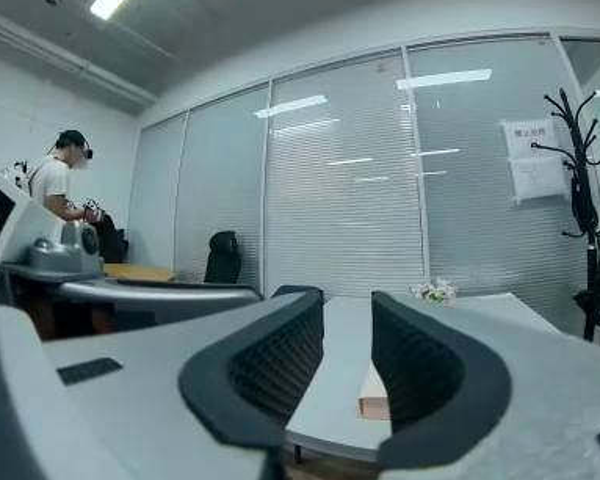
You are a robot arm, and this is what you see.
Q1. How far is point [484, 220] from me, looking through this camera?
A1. Roughly 101.2 cm

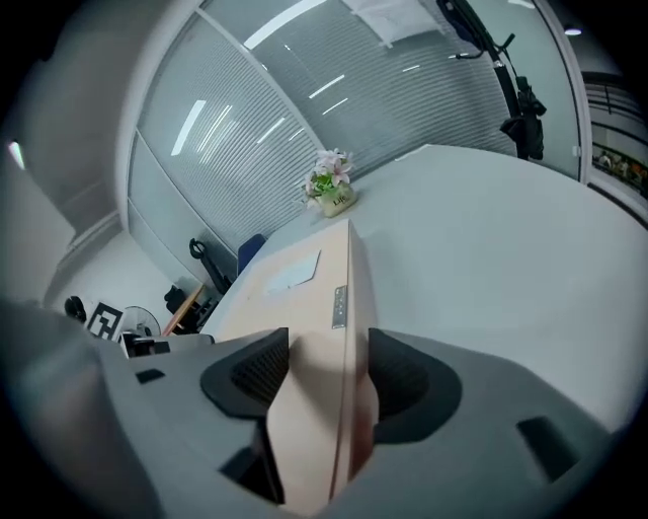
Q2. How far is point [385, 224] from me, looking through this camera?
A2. Roughly 27.3 cm

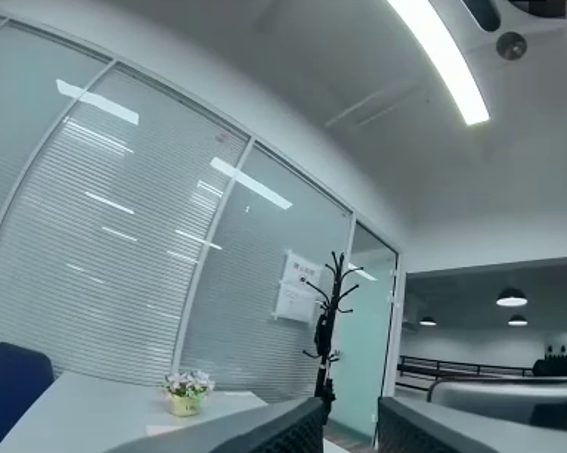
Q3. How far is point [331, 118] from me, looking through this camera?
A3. Roughly 224.2 cm

